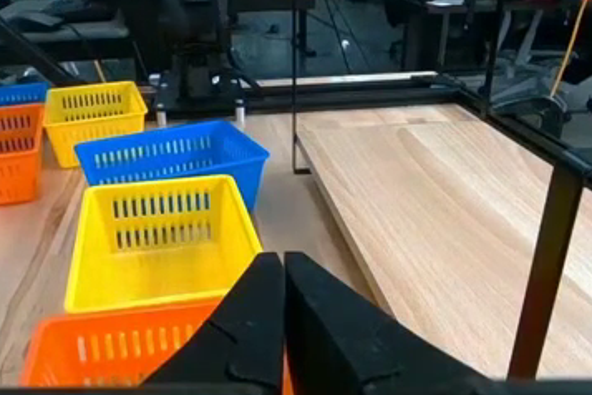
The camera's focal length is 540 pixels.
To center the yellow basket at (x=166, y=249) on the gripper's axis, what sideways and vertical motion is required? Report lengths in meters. left by 0.063, down by 0.145
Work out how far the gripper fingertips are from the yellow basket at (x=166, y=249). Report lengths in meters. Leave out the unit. 0.329
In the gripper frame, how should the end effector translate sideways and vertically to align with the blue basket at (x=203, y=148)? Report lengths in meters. left by 0.039, down by 0.096
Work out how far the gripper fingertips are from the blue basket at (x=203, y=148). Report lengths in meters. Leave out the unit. 0.419
